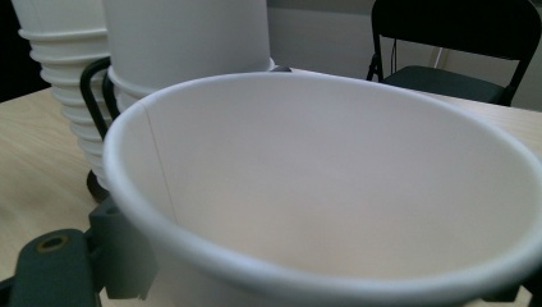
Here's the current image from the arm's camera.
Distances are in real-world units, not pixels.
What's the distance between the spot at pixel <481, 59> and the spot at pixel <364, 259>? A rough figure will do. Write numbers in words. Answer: One thousand four hundred sixty millimetres.
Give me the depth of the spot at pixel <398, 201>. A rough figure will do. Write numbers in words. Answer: Ninety millimetres.
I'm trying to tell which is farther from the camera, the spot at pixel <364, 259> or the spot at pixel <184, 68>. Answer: The spot at pixel <184, 68>.
